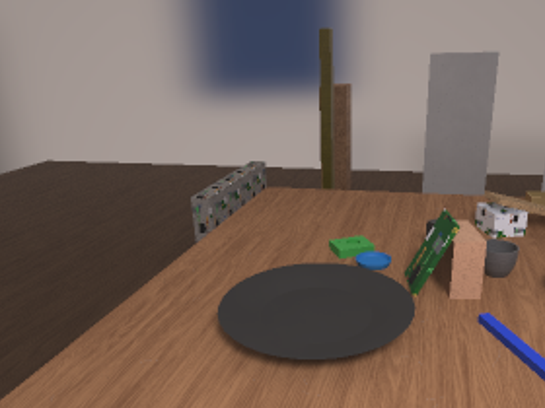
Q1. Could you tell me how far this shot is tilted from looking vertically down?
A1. roughly 73 degrees

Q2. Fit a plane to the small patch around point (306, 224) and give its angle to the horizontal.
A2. roughly 0 degrees

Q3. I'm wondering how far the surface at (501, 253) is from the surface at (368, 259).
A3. roughly 20.6 cm

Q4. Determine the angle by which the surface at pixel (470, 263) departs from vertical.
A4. roughly 0 degrees

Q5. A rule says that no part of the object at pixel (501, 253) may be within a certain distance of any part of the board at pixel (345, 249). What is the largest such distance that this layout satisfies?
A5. roughly 16.9 cm

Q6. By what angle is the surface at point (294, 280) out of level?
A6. roughly 16 degrees

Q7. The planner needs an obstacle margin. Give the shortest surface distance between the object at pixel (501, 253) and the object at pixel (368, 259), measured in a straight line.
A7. roughly 13.2 cm

